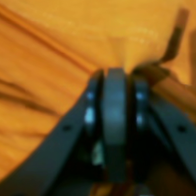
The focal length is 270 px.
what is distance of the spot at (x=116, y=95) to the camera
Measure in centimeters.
9.3 centimeters
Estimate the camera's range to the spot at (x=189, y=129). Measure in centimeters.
8.1 centimeters
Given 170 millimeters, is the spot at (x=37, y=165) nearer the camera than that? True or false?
True
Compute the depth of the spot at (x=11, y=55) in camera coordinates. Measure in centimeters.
14.3 centimeters
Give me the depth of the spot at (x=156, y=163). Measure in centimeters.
8.7 centimeters
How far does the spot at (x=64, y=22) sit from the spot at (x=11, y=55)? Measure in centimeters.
3.3 centimeters
